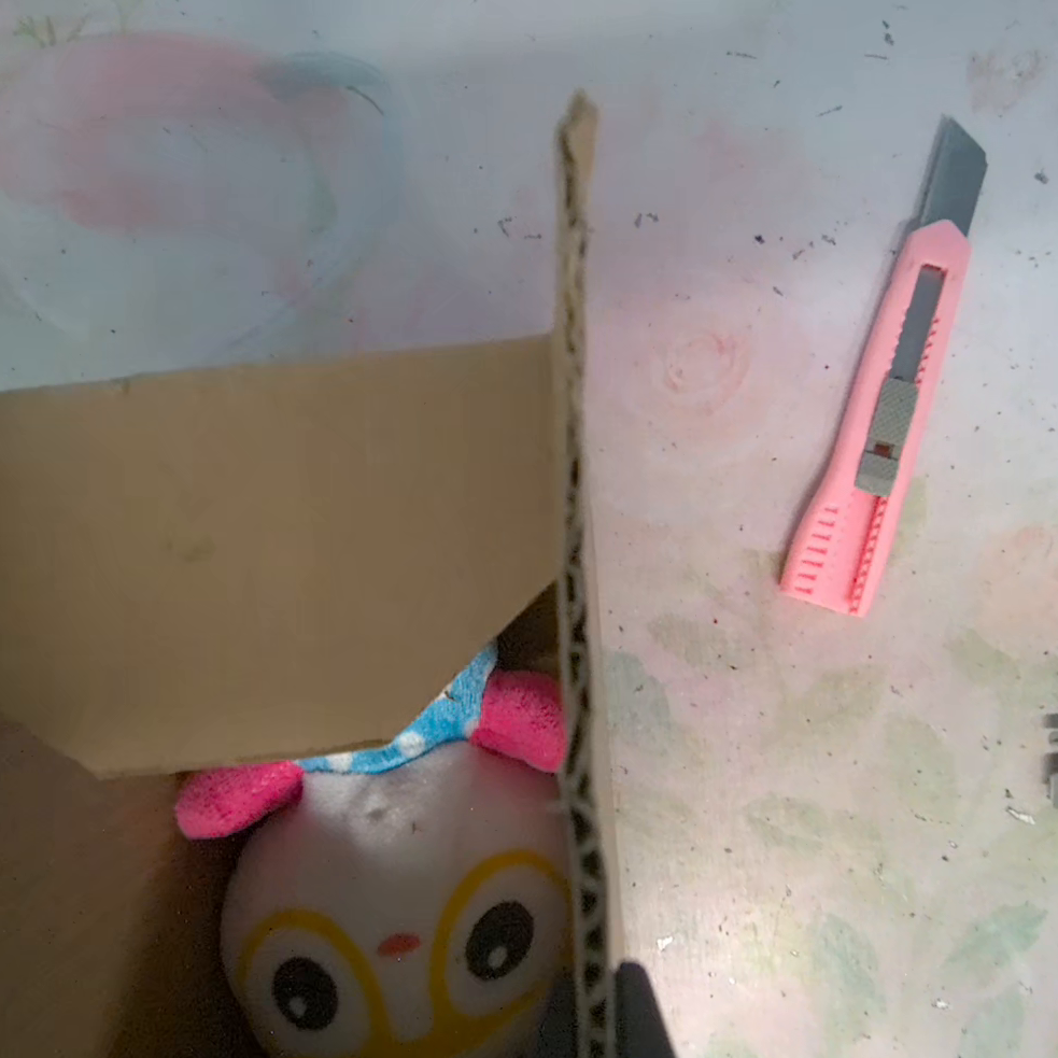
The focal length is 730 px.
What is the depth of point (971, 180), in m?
0.277
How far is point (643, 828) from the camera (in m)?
0.300
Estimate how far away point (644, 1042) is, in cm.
7.8
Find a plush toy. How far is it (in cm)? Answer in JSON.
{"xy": [395, 918], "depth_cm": 21.4}
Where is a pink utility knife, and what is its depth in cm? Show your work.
Pixel: (855, 510)
Endpoints: (862, 354), (937, 380)
Apparent span = √((937 − 862)² + (380 − 354)²) = 79 px
Actual span ≈ 2.9 cm
Distance = focal length × actual span / apparent span = 730 × 2.9 / 79 = 26.8 cm
